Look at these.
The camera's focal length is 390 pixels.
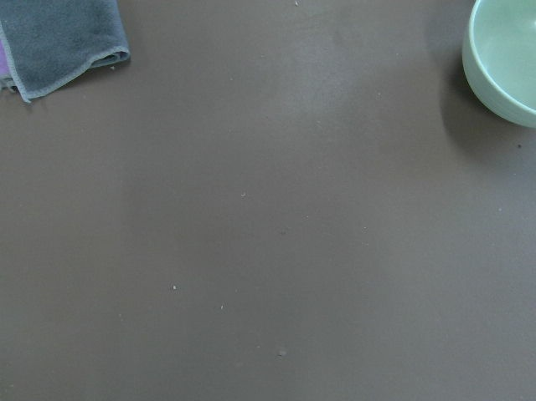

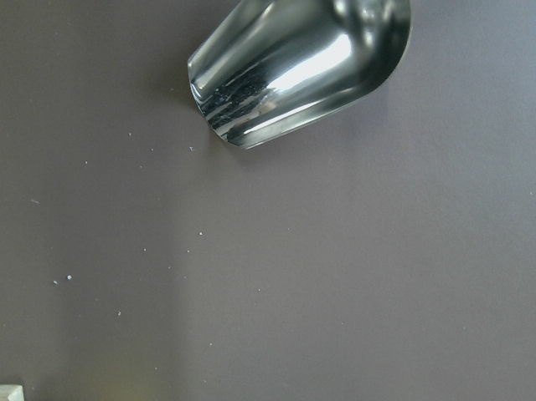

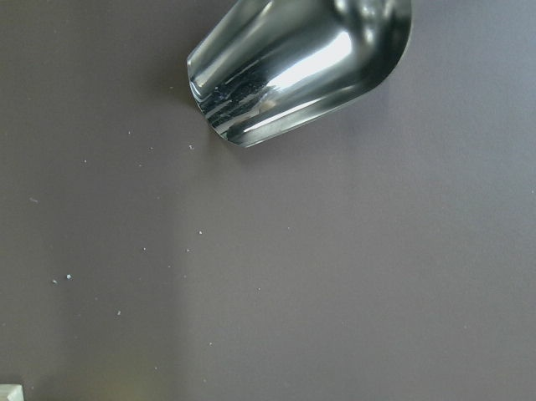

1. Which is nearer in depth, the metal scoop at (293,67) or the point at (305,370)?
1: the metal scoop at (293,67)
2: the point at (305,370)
1: the metal scoop at (293,67)
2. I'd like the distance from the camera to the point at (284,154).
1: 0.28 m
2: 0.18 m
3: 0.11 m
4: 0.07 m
1: 0.28 m
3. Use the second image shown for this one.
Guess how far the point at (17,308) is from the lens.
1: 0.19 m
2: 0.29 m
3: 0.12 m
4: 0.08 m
2: 0.29 m
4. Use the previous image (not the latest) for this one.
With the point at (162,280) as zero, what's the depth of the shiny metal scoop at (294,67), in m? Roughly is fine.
-0.04 m.
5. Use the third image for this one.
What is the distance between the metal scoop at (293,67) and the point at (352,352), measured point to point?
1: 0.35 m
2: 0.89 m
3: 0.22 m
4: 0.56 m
3: 0.22 m
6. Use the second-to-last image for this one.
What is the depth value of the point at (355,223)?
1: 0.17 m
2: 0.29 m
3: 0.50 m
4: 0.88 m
2: 0.29 m
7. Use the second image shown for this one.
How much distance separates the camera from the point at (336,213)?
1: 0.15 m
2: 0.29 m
2: 0.29 m
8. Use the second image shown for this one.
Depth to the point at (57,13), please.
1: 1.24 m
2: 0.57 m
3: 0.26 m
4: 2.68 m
3: 0.26 m
